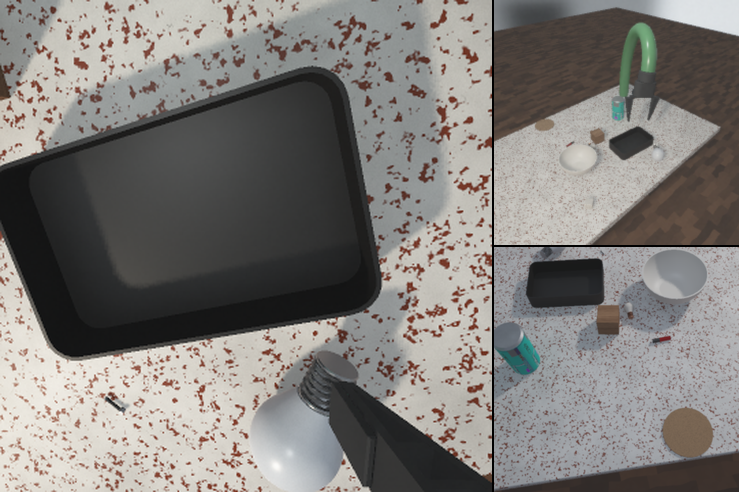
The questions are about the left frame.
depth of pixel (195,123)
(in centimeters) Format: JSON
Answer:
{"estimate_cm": 22.2}
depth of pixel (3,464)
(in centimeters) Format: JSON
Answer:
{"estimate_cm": 31.1}
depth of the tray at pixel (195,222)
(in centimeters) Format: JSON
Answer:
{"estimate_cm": 23.9}
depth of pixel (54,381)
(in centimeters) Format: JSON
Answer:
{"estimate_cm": 28.3}
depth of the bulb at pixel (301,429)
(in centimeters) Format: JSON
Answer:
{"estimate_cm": 22.5}
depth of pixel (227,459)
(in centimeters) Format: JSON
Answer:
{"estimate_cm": 29.1}
